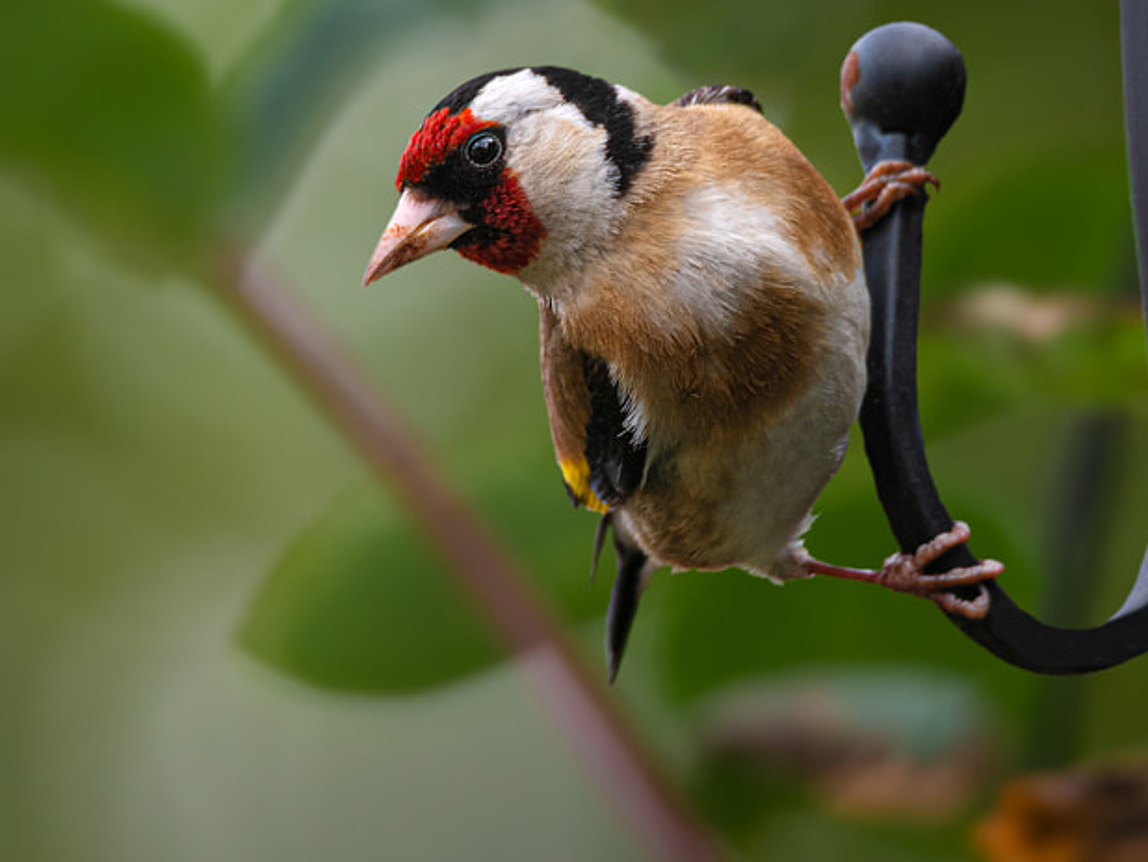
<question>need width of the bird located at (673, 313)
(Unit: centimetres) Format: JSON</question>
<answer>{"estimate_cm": 4.1}</answer>
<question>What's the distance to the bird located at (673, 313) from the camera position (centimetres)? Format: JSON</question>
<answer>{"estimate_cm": 24.6}</answer>
